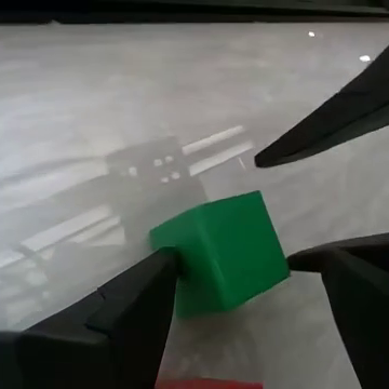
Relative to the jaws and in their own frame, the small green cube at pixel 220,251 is 1 centimetre to the left, 1 centimetre up and 1 centimetre back.
